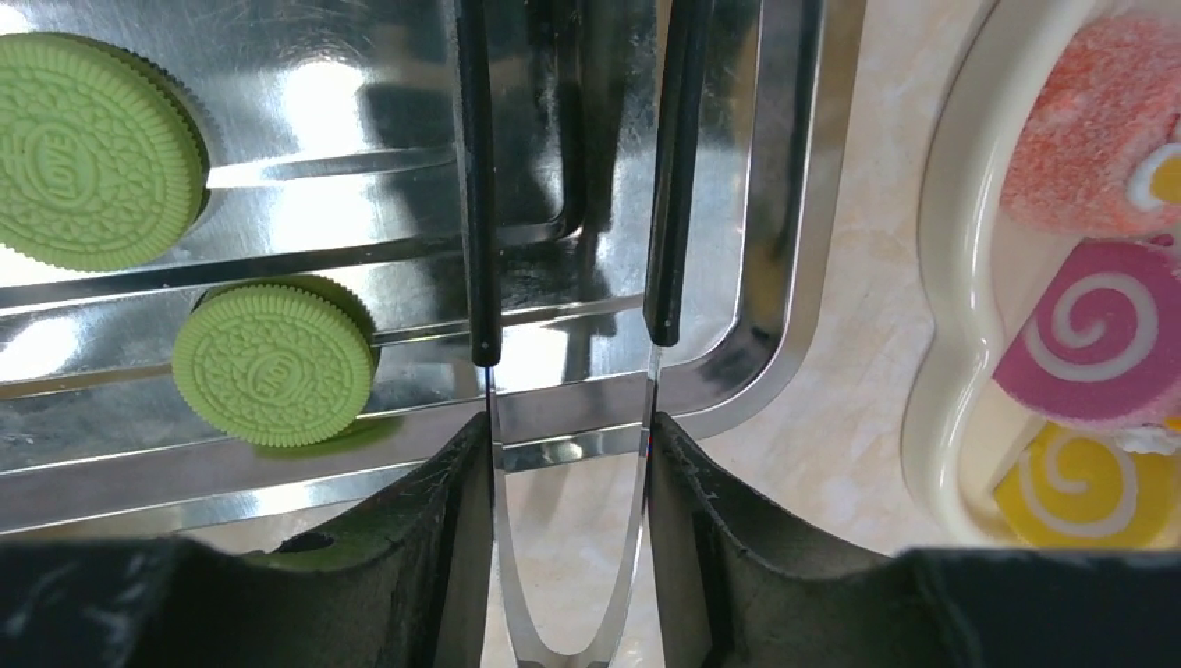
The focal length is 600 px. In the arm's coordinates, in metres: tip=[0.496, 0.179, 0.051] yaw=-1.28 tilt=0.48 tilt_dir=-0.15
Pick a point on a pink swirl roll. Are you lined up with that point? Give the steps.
Pink swirl roll: at (1088, 369)
Where the gripper would land: (557, 373)
Gap right in the picture ~ 0.155 m
Gap up in the picture ~ -0.001 m
Picture right, in the arm's axes = (cos(yaw), sin(yaw)) = (cos(-1.28), sin(-1.28)) = (0.287, -0.958)
Picture up, in the arm's axes = (-sin(yaw), cos(yaw)) = (0.958, 0.287)
Move = gap right * picture right + gap up * picture up = 0.155 * (0.287, -0.958) + (-0.001) * (0.958, 0.287) = (0.044, -0.149) m
Target = tip + move = (0.496, 0.179) + (0.044, -0.149) = (0.540, 0.030) m
Distance to move = sqrt(0.044**2 + (-0.149)**2) = 0.155 m
Lined up (within 0.02 m)? 0.155 >= 0.02, so no
